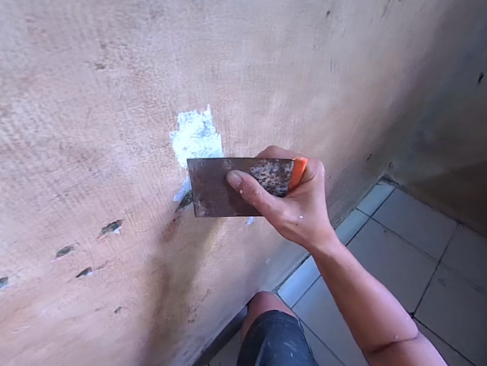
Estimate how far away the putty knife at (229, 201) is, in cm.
23.2
